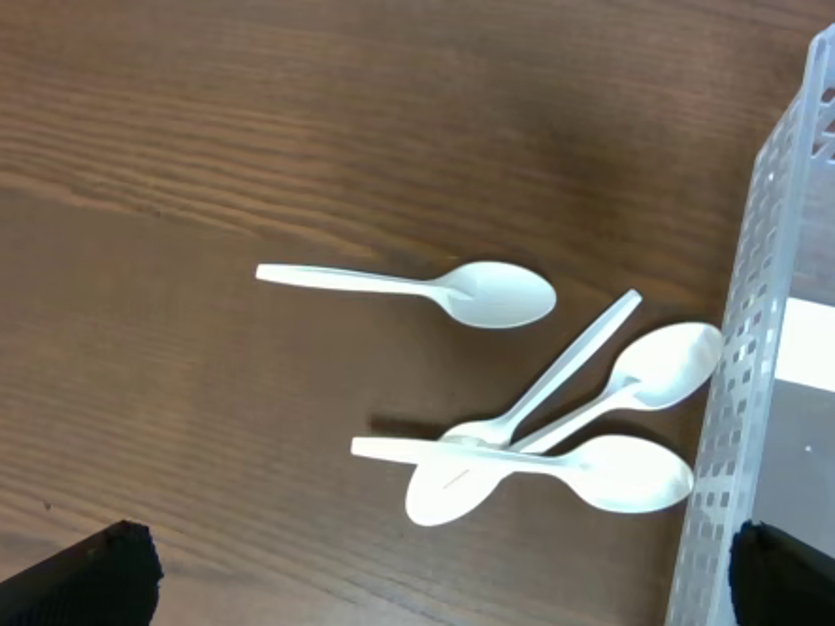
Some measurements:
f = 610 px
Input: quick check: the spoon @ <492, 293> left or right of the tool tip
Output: right
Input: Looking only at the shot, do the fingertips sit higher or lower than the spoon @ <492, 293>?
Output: lower
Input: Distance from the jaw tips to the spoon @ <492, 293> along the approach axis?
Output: 24 centimetres
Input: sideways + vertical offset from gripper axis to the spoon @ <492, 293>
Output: right by 3 centimetres, down by 5 centimetres
